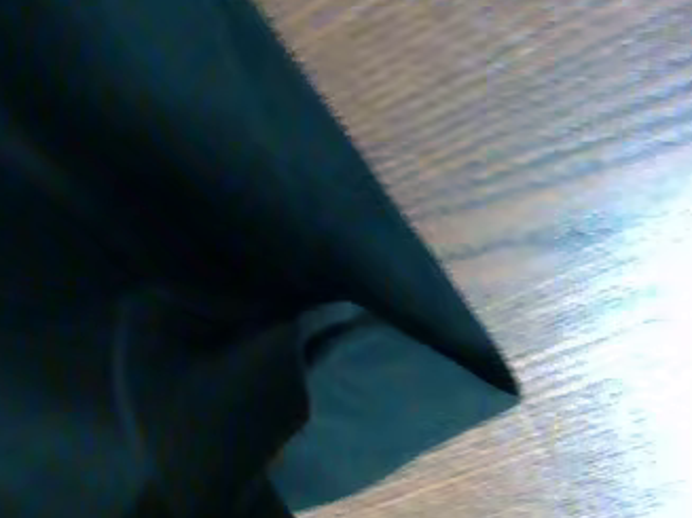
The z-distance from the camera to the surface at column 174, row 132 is 0.151 m.
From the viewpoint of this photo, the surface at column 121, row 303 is 0.162 m away.
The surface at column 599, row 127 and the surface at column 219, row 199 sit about 0.081 m from each other.
